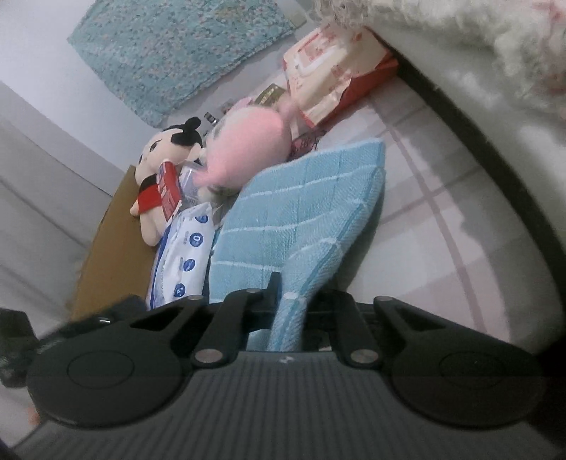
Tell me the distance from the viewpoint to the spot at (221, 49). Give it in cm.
154.9 cm.
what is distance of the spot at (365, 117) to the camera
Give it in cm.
22.8 cm.
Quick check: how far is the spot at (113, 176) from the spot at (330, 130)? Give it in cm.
170.1 cm.
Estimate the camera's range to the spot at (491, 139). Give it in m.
0.088 m.
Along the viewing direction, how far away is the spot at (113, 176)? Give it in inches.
58.3 in.
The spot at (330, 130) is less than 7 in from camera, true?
No.
